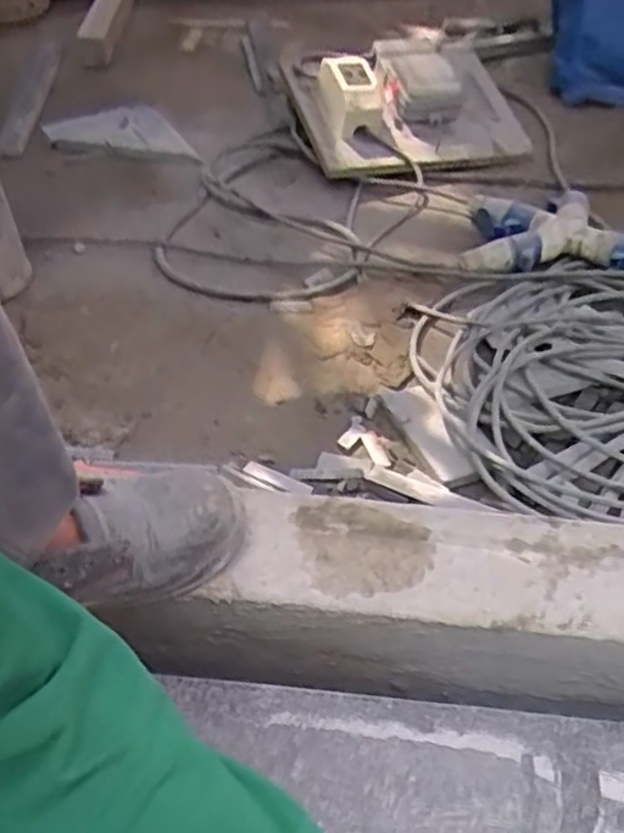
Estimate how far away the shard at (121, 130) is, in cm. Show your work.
Edge pixels: (41, 128), (187, 140)
Real span ≈ 27.7 cm
Span in the image = √((187 - 41)² + (140 - 128)²) = 146 px
Focal length ≈ 770 px
Distance from the camera = focal length · real span / span in the image = 770 · 27.7 / 146 = 146.1 cm
